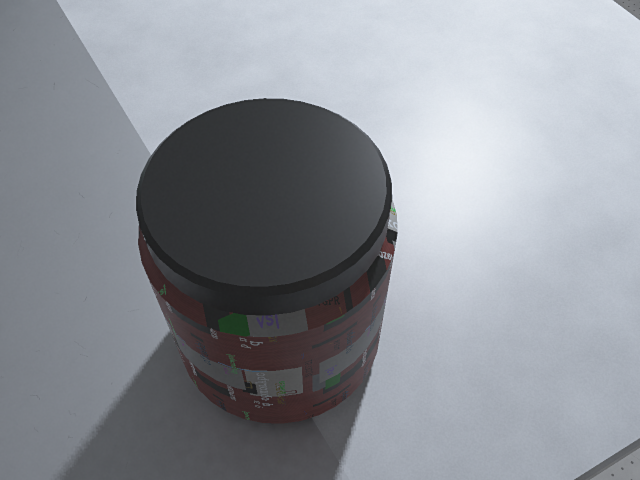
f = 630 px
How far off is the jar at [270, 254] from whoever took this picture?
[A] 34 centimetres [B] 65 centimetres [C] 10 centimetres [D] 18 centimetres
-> D
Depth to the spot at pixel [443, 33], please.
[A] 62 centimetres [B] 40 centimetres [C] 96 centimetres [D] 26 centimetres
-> B
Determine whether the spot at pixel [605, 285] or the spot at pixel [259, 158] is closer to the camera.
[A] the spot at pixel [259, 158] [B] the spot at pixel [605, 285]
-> A
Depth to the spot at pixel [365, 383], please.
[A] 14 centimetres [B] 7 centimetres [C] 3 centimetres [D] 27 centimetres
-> D
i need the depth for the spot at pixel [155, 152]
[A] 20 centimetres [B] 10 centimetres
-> A
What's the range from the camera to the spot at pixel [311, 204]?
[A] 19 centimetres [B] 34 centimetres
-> A
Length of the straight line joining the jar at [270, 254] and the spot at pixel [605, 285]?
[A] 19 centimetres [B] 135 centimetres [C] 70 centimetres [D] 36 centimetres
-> A
